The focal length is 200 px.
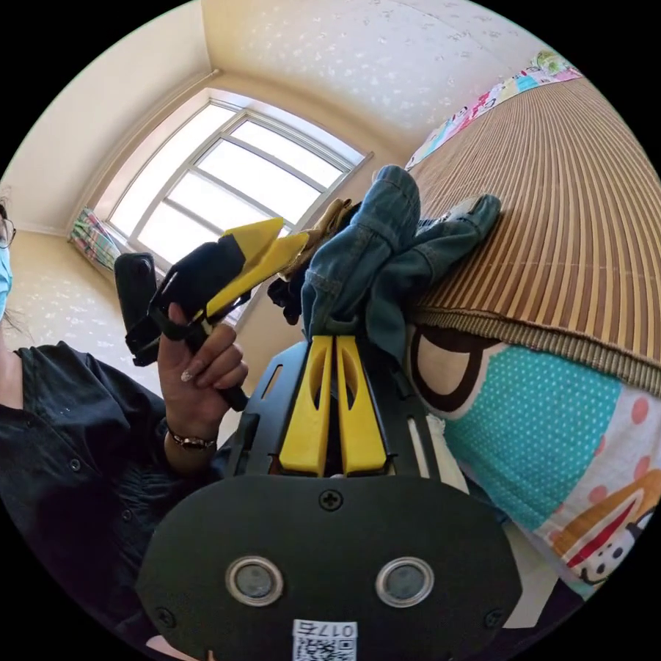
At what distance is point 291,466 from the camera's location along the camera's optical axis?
0.186 feet

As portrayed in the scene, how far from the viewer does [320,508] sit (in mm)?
40

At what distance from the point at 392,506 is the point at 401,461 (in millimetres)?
18

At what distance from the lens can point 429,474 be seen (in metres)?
0.05

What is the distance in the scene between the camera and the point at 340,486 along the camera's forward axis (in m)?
0.04

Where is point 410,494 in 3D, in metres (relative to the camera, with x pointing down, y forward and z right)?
(0.043, 0.041, 0.021)

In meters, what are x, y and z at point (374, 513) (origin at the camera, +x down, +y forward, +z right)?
(0.045, 0.038, 0.011)

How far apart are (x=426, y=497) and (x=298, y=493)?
1.35 inches

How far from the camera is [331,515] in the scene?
0.125 feet

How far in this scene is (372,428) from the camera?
0.220 ft

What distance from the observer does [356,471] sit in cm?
5.6

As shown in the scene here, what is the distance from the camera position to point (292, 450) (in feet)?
0.20

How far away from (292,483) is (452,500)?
1.76 inches

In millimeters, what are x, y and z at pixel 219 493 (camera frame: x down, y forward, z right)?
(44, 41, -31)

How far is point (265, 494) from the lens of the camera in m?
0.04
